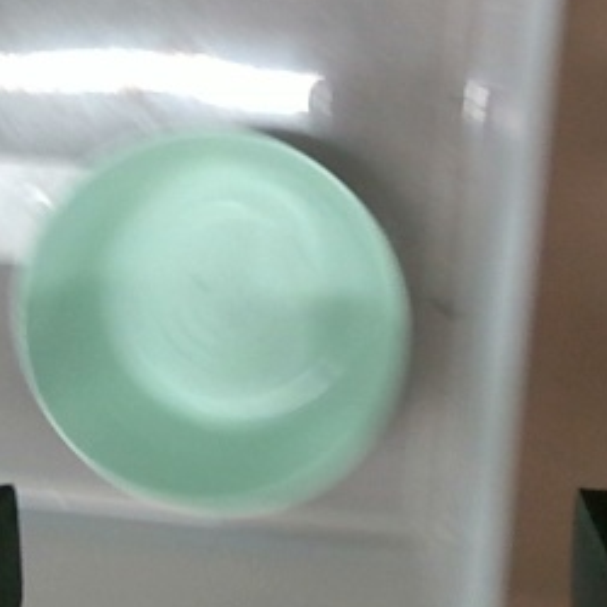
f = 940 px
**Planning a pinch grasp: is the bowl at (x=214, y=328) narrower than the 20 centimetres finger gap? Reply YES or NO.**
YES

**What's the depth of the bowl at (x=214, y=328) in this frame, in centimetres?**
~32.7 centimetres

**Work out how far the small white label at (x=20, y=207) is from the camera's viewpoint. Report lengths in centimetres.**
~32.6 centimetres

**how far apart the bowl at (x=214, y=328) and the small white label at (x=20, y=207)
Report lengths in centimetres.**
~8.0 centimetres

